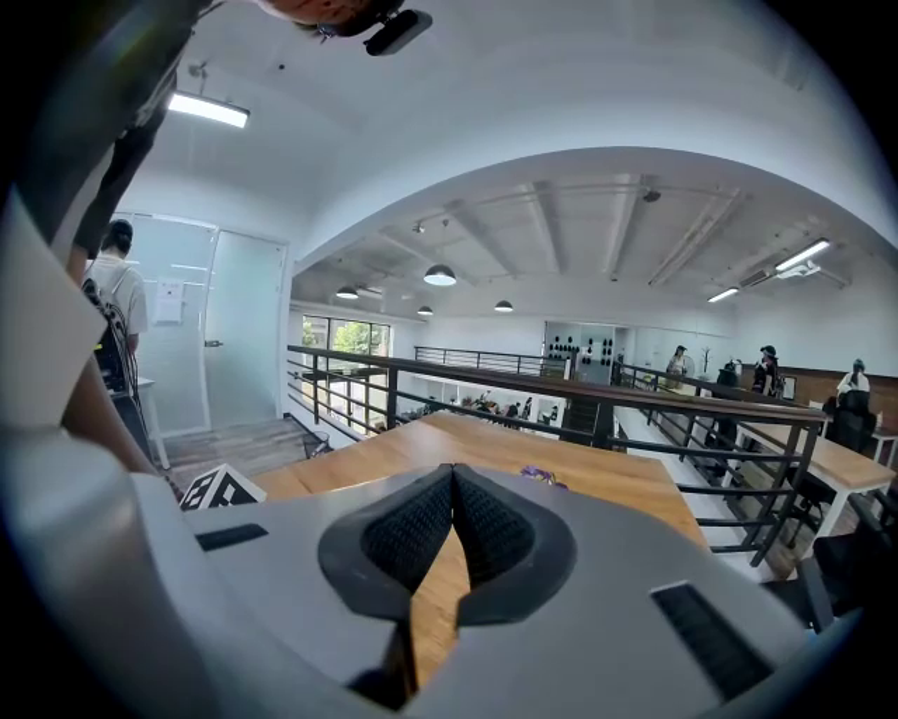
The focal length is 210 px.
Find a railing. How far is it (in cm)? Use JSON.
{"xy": [538, 365], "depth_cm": 578.7}
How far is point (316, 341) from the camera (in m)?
5.034
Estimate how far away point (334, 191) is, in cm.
198.9
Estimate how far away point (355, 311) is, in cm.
544.5
